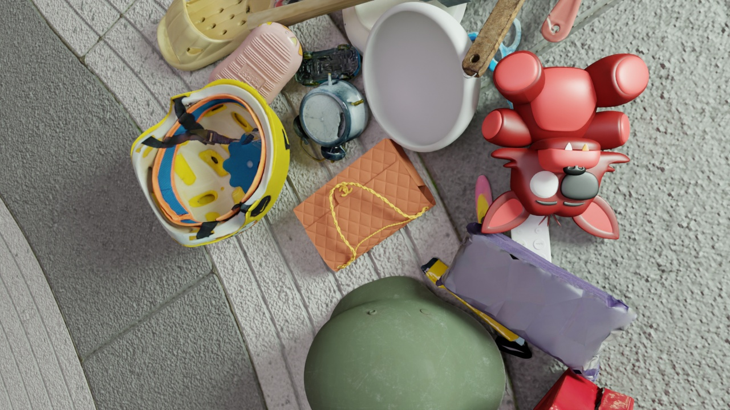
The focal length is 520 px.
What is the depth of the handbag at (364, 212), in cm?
71.1
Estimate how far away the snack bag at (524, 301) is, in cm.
59.9
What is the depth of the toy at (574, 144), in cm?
57.0
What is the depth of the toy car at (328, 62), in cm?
74.2
